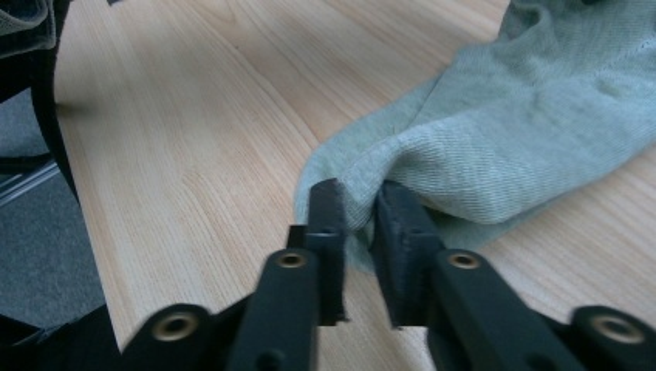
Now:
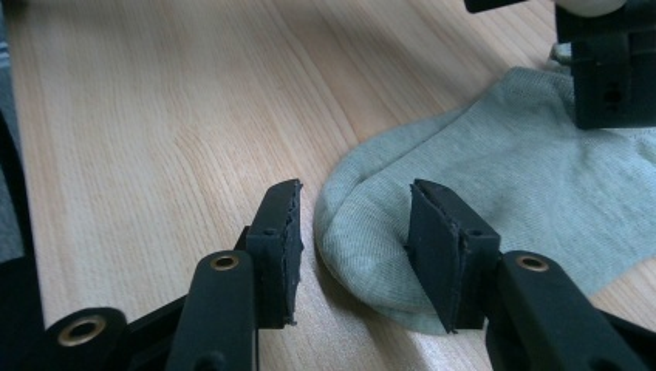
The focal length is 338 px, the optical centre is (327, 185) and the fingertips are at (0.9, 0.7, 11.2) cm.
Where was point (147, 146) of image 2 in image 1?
[163, 188]
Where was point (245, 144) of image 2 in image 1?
[233, 170]
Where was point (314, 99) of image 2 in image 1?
[282, 121]
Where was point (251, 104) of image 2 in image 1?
[234, 138]
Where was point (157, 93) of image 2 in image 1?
[165, 148]
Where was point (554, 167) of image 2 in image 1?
[507, 115]
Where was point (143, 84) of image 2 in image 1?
[155, 144]
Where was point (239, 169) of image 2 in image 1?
[230, 189]
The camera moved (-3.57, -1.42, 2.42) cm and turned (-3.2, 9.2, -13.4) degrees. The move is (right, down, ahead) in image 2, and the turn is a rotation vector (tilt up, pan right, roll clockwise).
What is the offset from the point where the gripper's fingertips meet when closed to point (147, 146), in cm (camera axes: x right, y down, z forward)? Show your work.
Match in image 1: (163, 188)
Lens distortion: small
With the camera's turn undone = (163, 188) rotated by (3.2, -9.2, 13.4) degrees = (96, 120)
Disparity in x = 96 - 147 = -51 px
Pixels from centre = 96 - 327 = -231 px
Depth = (focal length * move right - pixels from centre * move ahead) / disparity = (338 * (-3.57) - (-231) * 2.42) / (-51) = (-1206.66 - (-559.02)) / (-51) = -647.64 / (-51) = 12.7 cm
Right of the camera = (x - centre x) * depth / focal length = (147 - 327) * 12.7 / 338 = -6.8 cm
Down from the camera = (y - centre y) * depth / focal length = (146 - 185) * 12.7 / 338 = -1.5 cm
From the fingertips = (right, down, depth) - fingertips = (-6.8, -1.5, 12.7) - (0.9, 0.7, 11.2) = (-7.7, -2.2, 1.5) cm
Between the fingers? no
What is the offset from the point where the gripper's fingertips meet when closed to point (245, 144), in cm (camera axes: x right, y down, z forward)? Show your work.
Match in image 1: (233, 170)
Lens distortion: small
With the camera's turn undone = (233, 170) rotated by (3.2, -9.2, 13.4) degrees = (180, 120)
Disparity in x = 180 - 245 = -65 px
Pixels from centre = 180 - 327 = -147 px
Depth = (focal length * move right - pixels from centre * move ahead) / disparity = (338 * (-3.57) - (-147) * 2.42) / (-65) = (-1206.66 - (-355.74)) / (-65) = -850.92 / (-65) = 13.1 cm
Right of the camera = (x - centre x) * depth / focal length = (245 - 327) * 13.1 / 338 = -3.2 cm
Down from the camera = (y - centre y) * depth / focal length = (144 - 185) * 13.1 / 338 = -1.6 cm
From the fingertips = (right, down, depth) - fingertips = (-3.2, -1.6, 13.1) - (0.9, 0.7, 11.2) = (-4.1, -2.3, 1.9) cm
Between the fingers? no
